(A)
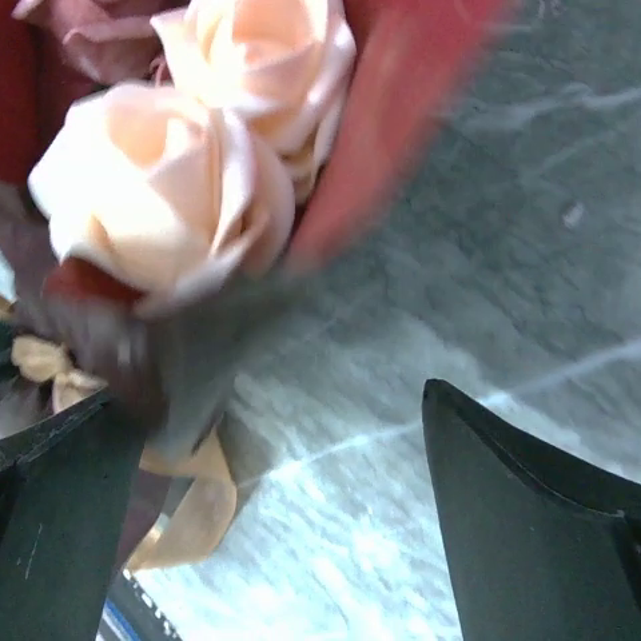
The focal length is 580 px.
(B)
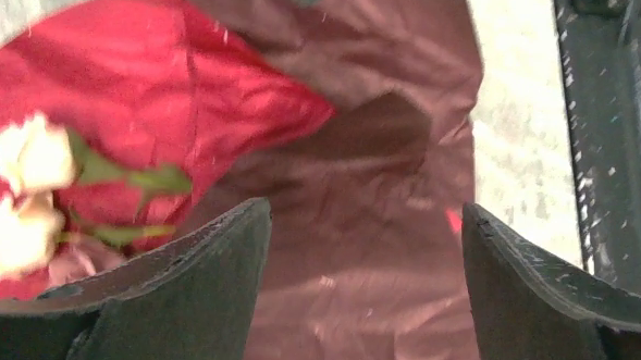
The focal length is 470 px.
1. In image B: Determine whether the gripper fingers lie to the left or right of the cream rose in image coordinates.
right
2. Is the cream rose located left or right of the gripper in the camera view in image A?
left
